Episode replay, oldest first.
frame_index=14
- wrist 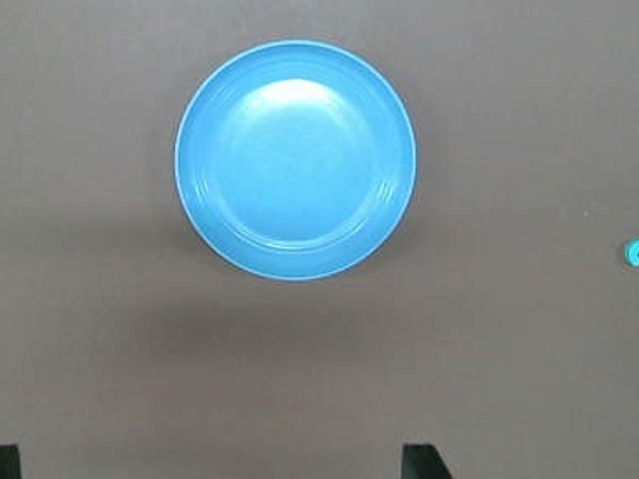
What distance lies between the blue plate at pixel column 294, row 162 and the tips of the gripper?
40.2 cm

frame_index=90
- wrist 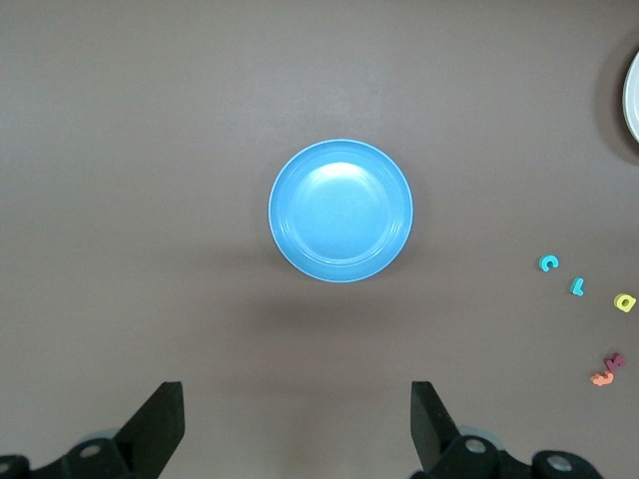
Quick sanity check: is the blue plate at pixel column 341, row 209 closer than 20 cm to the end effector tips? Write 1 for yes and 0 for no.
0

